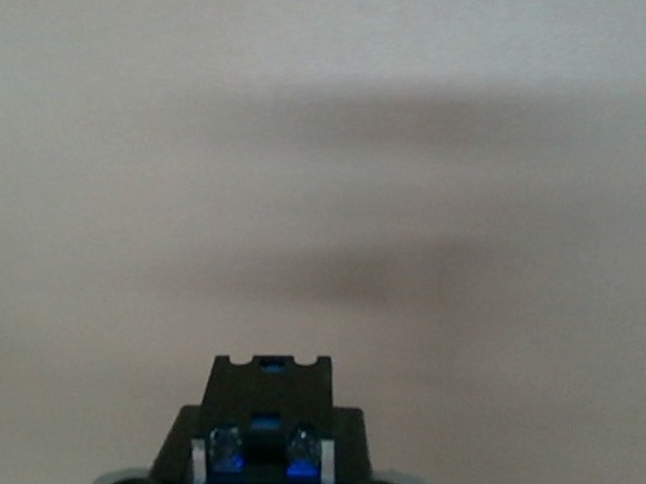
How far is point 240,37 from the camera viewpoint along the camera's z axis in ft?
1.159

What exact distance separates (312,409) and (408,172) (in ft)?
0.751

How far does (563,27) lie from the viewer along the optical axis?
0.329 meters

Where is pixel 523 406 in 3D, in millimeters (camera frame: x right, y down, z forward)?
(119, 98, 387)

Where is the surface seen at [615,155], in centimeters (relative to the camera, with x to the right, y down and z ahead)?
(15.6, -4.6, 34.2)

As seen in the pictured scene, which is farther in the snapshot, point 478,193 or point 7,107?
point 7,107

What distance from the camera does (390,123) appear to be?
1.163 ft

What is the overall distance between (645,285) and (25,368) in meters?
0.389

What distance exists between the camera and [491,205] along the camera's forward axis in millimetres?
358

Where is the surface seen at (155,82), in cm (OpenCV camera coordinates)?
(-9.6, -9.2, 36.7)

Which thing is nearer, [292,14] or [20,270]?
[292,14]

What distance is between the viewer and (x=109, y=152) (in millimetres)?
382

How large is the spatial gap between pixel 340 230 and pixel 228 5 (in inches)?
5.54

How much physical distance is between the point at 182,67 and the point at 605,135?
9.26 inches

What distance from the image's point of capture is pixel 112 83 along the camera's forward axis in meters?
0.371

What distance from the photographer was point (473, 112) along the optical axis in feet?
1.137

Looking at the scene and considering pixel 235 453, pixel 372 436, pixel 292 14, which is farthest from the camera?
pixel 372 436

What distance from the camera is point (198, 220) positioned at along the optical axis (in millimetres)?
385

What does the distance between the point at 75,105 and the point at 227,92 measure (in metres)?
0.094

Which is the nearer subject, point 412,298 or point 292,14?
point 292,14

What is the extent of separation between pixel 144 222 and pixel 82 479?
194 mm

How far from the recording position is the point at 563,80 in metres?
0.336

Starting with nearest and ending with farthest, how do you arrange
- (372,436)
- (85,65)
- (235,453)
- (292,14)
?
(235,453), (292,14), (85,65), (372,436)
